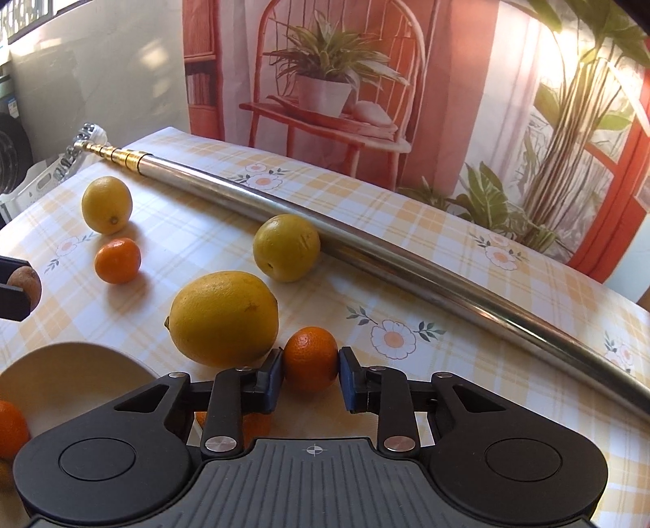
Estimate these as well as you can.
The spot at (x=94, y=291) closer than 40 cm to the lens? yes
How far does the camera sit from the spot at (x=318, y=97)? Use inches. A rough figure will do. 23 in
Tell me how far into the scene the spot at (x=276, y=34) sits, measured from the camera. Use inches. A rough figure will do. 20 in
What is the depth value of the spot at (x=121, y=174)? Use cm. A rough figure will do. 35 cm
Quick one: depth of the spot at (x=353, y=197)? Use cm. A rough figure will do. 32 cm
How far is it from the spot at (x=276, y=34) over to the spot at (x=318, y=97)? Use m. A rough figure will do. 0.19 m
